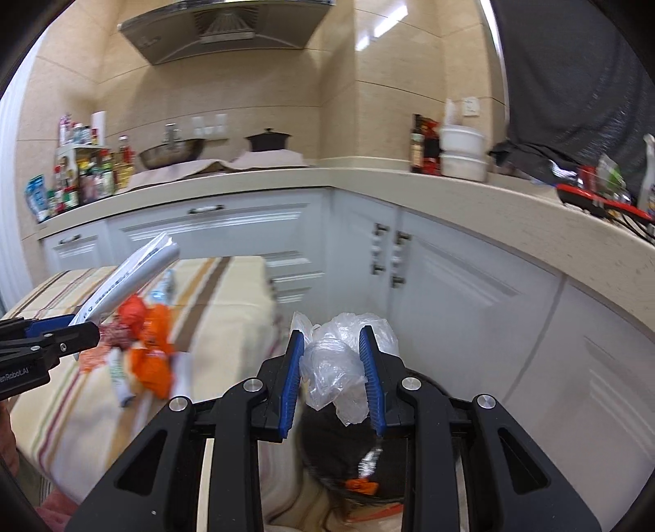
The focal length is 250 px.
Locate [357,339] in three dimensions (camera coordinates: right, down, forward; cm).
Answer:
(1.5, 3.4, 13.1)

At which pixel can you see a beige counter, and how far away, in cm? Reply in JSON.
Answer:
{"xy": [409, 180], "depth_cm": 38.2}

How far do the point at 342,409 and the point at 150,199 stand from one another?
0.812 metres

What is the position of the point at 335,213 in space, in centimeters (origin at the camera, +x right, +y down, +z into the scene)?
(1.4, -20.6, 82.6)

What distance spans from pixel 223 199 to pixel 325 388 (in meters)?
0.746

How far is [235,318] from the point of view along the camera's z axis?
1.023 ft

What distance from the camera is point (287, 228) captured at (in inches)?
32.46

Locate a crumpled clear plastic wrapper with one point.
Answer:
[340,368]

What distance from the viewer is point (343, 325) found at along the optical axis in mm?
146

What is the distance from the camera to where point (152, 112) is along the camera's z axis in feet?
2.830

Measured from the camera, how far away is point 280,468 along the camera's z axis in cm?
24.0

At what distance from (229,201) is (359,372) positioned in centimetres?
74.7

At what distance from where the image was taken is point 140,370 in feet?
0.566

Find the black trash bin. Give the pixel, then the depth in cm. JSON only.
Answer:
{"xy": [348, 463], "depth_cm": 36.6}

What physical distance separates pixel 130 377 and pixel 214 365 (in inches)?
4.16

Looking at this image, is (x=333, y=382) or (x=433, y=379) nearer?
(x=333, y=382)

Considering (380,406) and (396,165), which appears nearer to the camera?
(380,406)

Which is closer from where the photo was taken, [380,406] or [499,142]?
[380,406]

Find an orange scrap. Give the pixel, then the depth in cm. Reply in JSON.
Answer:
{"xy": [360, 485], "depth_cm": 31.9}

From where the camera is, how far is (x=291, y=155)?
0.888 meters

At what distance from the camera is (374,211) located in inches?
22.46
